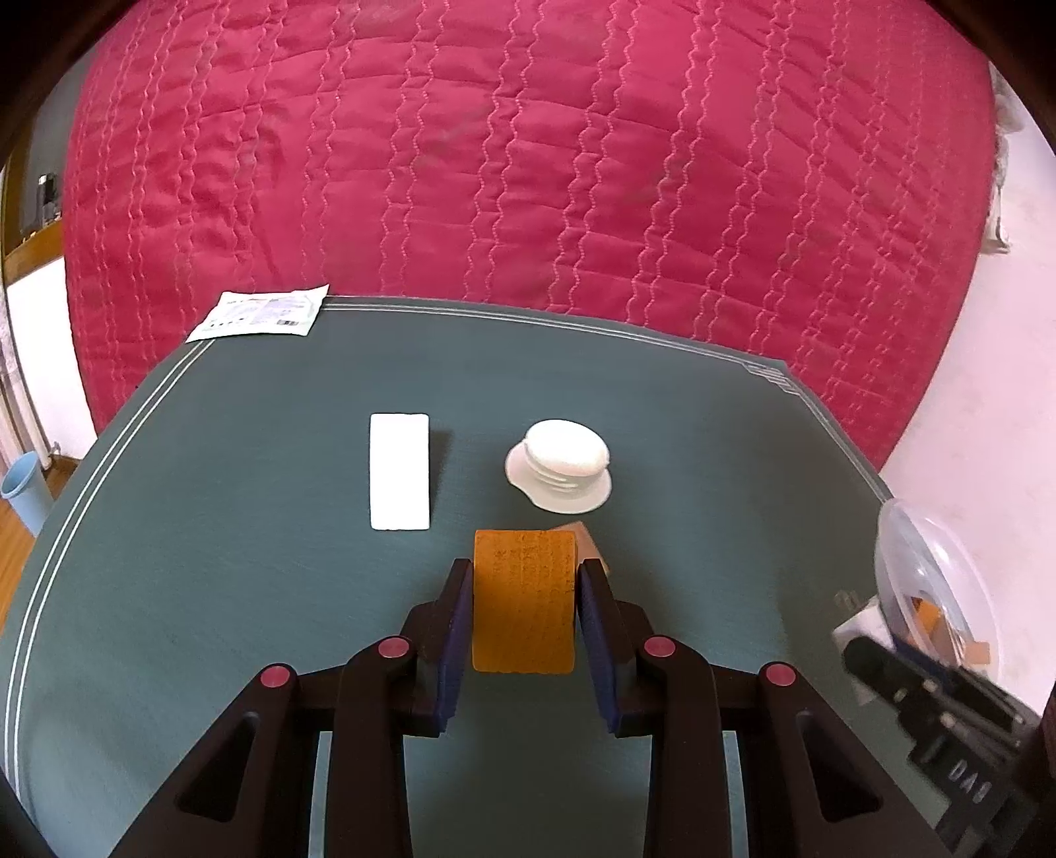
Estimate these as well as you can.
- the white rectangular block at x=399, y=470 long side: 6.0 cm
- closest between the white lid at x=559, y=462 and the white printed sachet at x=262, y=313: The white lid
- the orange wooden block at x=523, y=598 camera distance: 11.2 cm
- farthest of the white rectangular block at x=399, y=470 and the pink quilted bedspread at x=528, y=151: The pink quilted bedspread
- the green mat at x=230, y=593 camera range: 15.0 cm
